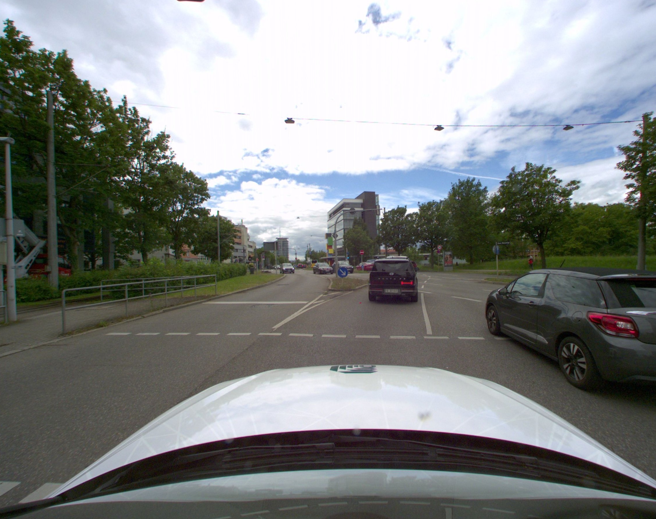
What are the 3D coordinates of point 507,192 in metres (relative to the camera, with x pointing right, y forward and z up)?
(15.75, 23.43, 5.81)

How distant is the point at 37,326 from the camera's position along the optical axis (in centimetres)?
843

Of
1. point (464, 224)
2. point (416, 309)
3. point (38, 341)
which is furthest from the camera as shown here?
point (464, 224)

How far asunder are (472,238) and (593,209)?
34.3 m

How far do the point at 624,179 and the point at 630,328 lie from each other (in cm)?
2266

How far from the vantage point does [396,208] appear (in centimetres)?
4490

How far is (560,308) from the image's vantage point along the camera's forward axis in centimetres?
356

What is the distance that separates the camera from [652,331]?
256 cm

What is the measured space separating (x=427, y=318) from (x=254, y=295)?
30.6ft

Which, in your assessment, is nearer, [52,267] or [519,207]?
[52,267]

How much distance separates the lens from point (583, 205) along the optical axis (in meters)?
65.7

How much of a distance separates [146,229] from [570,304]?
94.9 feet

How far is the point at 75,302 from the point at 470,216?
136 feet

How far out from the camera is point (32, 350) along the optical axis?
5885mm

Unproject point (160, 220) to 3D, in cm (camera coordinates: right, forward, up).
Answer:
(-1472, 2619, 346)

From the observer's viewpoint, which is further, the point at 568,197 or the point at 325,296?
the point at 568,197

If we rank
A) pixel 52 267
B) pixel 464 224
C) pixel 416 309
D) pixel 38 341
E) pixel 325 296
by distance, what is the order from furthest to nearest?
pixel 464 224 → pixel 52 267 → pixel 325 296 → pixel 416 309 → pixel 38 341

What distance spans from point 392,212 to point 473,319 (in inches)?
1574

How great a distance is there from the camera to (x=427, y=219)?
35381mm

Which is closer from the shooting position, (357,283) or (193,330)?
(193,330)

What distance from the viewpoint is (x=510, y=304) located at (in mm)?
4849

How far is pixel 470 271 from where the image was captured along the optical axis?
3476 centimetres

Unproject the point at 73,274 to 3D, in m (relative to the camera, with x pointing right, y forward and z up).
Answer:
(-15.27, 18.25, -0.86)
